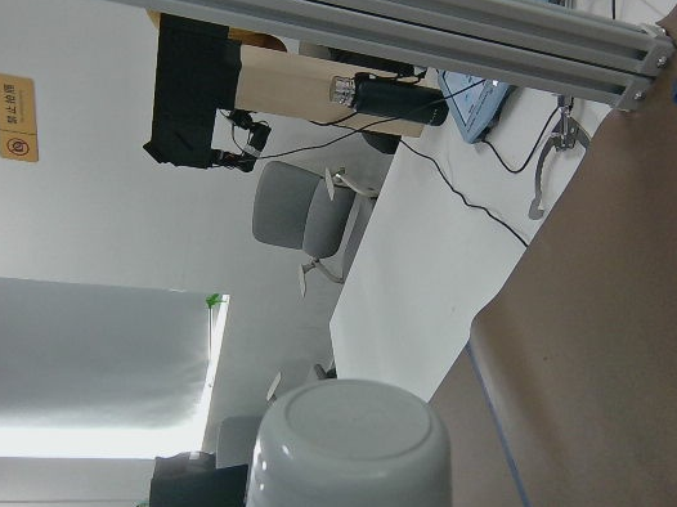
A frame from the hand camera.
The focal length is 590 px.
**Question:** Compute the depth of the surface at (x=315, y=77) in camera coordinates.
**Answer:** 115.1 cm

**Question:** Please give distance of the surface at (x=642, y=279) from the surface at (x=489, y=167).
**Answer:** 49.5 cm

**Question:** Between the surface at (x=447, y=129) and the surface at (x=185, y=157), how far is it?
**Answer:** 53.4 cm

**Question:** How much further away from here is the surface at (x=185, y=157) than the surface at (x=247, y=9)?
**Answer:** 80.8 cm

